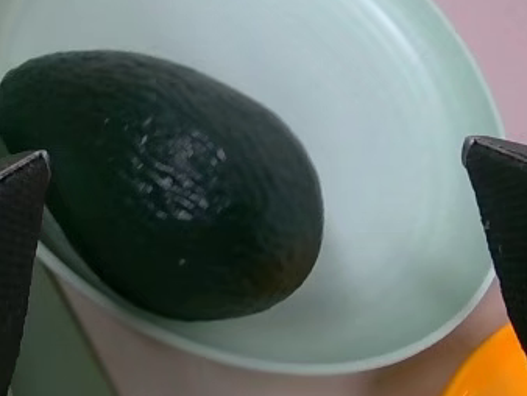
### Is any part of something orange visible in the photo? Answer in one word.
Yes

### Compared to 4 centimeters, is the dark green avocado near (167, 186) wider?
Yes.

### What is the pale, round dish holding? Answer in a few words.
A dark green avocado

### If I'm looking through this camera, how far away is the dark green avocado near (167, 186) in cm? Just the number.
12.8

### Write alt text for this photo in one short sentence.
A dark green avocado lies in a pale green round dish between two dark gripper fingers.

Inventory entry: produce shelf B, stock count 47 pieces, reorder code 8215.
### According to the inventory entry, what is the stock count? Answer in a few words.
47 pieces

